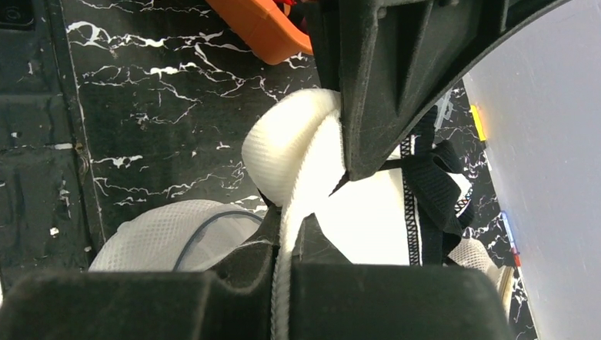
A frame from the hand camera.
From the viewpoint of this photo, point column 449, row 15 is one hundred twenty-three millimetres away.
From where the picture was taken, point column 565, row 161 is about six hundred five millimetres away.
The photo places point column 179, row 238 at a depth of two hundred eighty-six millimetres.
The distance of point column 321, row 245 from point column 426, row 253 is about ninety-nine millimetres.
